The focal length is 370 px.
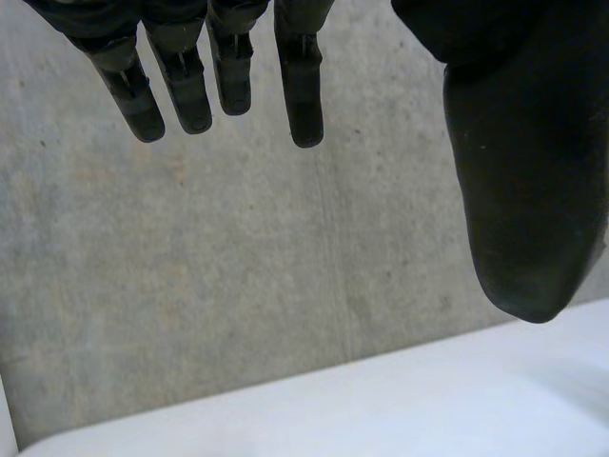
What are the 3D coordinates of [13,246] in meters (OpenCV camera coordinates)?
(-0.460, 0.023, 0.584)

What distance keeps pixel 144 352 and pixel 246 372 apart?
18.0cm

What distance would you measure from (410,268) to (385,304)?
8.3 centimetres

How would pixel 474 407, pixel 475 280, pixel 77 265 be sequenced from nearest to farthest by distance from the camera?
pixel 474 407 → pixel 77 265 → pixel 475 280

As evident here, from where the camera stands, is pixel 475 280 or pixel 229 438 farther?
pixel 475 280

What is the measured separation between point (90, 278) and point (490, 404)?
25.07 inches

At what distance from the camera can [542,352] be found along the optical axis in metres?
0.619

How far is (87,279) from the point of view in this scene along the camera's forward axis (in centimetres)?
60.8

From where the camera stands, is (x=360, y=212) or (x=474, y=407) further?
(x=360, y=212)

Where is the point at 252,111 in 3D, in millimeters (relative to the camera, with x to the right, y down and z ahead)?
(-91, -206, 642)

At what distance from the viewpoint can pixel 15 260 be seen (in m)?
0.585

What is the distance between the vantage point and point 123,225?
0.614m

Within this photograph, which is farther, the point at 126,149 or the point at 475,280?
the point at 475,280

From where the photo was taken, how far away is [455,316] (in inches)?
29.37

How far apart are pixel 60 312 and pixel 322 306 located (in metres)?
0.438

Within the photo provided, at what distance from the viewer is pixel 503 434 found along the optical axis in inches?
17.63

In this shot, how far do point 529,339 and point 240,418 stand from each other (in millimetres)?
532

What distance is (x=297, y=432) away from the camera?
51.2 centimetres

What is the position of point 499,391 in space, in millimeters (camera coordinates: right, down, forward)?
(279, 231, 534)

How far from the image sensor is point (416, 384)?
60.1 cm

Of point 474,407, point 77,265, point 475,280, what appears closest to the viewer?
point 474,407

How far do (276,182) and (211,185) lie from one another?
0.365ft

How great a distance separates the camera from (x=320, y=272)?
2.249 feet
